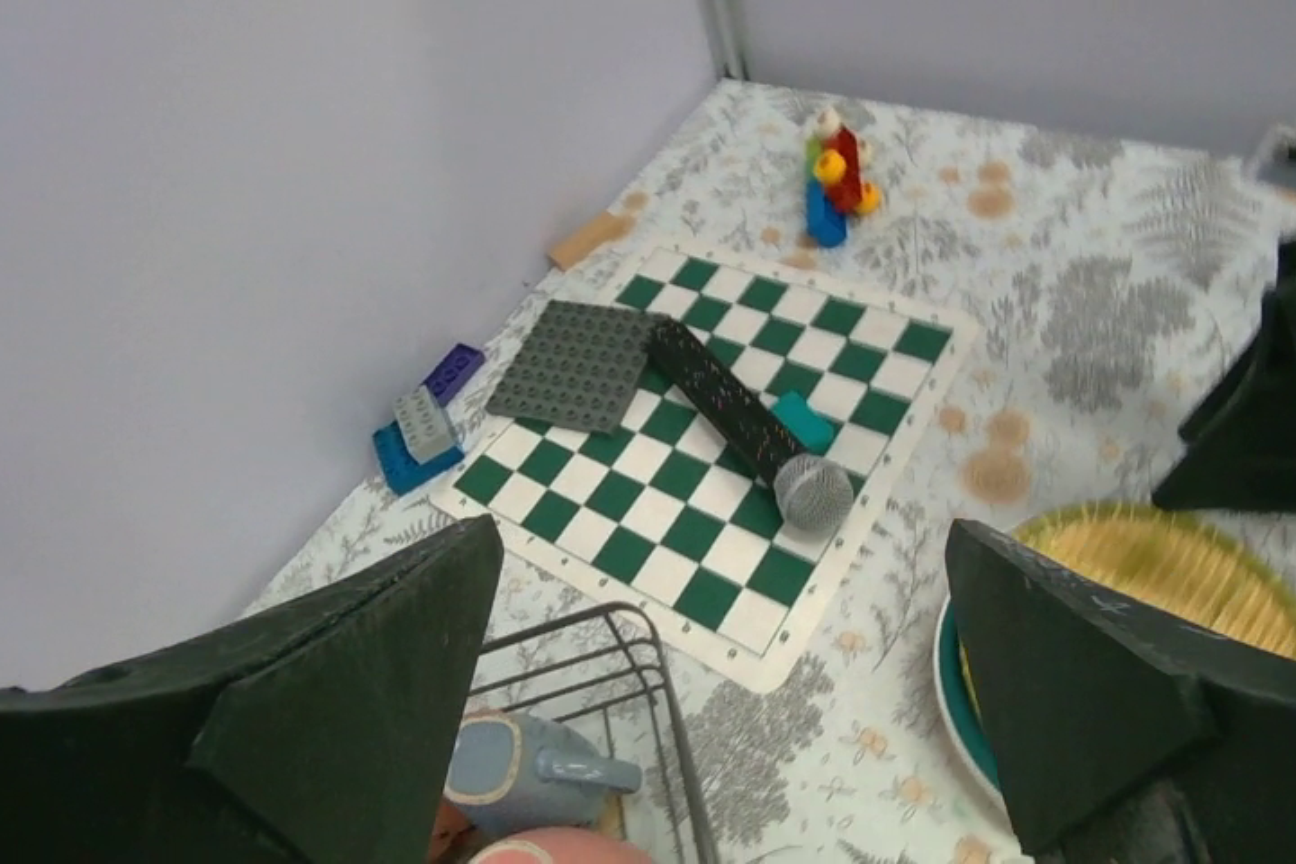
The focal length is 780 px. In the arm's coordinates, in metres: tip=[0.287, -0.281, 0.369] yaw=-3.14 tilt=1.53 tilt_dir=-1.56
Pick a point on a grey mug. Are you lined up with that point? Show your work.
Grey mug: at (519, 765)
Where the gripper would land if lowered vertically: (861, 858)
Error right in the image ≈ -0.156 m
Error up in the image ≈ 0.029 m
Image right, in the arm's axes = (cos(yaw), sin(yaw)) = (cos(-3.14), sin(-3.14)) = (-1.000, -0.002)
Image up, in the arm's axes = (-sin(yaw), cos(yaw)) = (0.002, -1.000)
Move = error right * image right + error up * image up = -0.156 * (-1.000, -0.002) + 0.029 * (0.002, -1.000) = (0.156, -0.029) m
New position = tip + move = (0.287, -0.281) + (0.156, -0.029) = (0.443, -0.310) m
Distance to move = sqrt(0.156^2 + (-0.029)^2) = 0.159 m
Lined up (within 0.02 m)? 0.159 >= 0.02, so no
